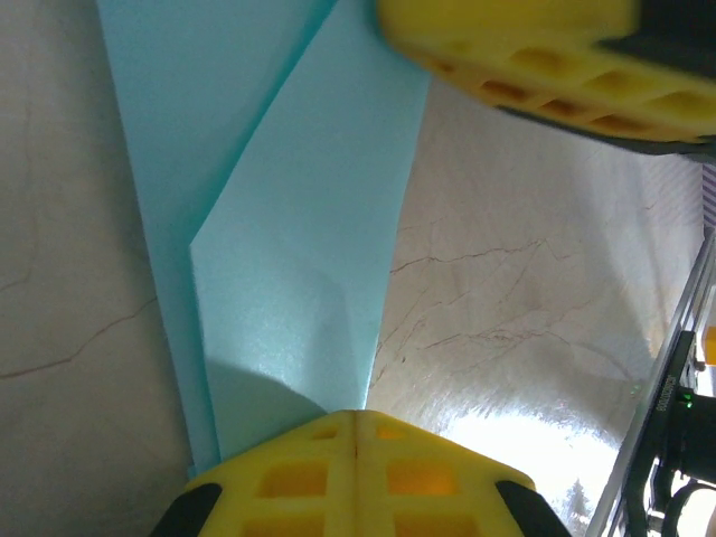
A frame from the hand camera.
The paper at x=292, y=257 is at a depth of 3 in.
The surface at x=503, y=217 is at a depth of 6 in.
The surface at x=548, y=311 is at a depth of 7 in.
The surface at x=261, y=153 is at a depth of 3 in.
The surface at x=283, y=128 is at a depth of 3 in.
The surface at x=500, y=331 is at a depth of 6 in.
